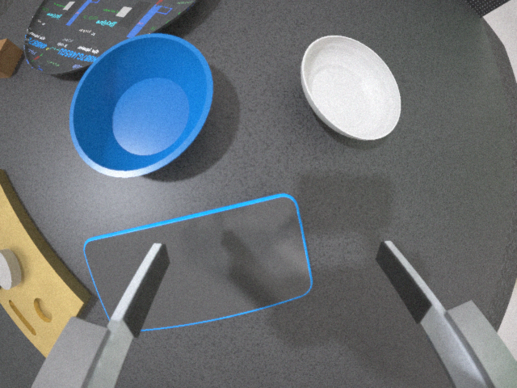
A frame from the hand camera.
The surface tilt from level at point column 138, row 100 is 0 deg.
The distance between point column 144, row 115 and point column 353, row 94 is 6.2 inches.
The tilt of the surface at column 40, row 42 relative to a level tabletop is 22 deg.
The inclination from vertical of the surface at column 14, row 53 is 0 deg.
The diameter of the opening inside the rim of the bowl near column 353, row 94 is 3.1 inches.
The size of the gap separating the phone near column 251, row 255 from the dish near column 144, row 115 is 1.3 inches.
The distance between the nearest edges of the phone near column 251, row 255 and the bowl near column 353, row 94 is 2.0 inches.
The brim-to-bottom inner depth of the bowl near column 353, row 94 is 0.9 inches.
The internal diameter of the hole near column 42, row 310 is 0.9 inches.
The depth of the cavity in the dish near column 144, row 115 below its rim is 1.2 inches.
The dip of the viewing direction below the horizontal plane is 81 deg.
